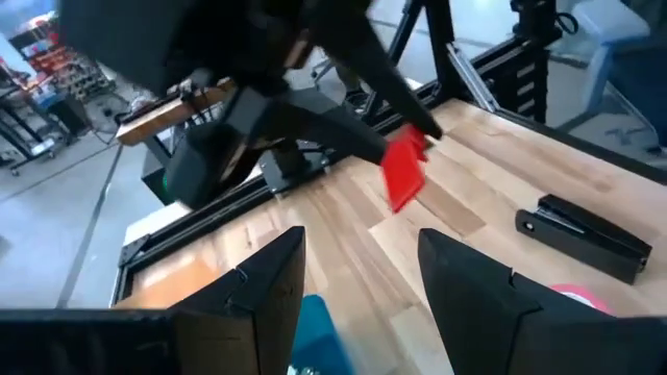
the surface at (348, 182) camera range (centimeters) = 61.9
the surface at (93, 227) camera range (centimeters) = 280.6
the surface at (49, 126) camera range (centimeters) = 470.3
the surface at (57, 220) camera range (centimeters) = 317.3
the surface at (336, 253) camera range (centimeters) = 50.1
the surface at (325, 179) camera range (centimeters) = 65.3
